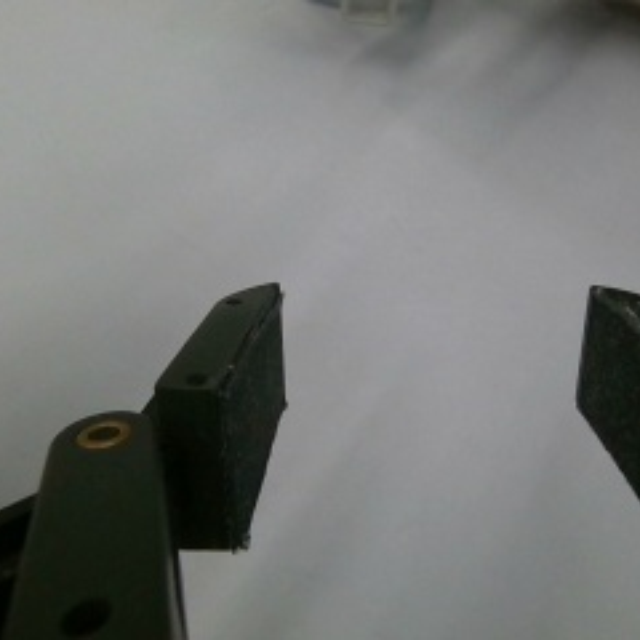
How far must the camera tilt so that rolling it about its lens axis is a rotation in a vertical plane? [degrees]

63 degrees

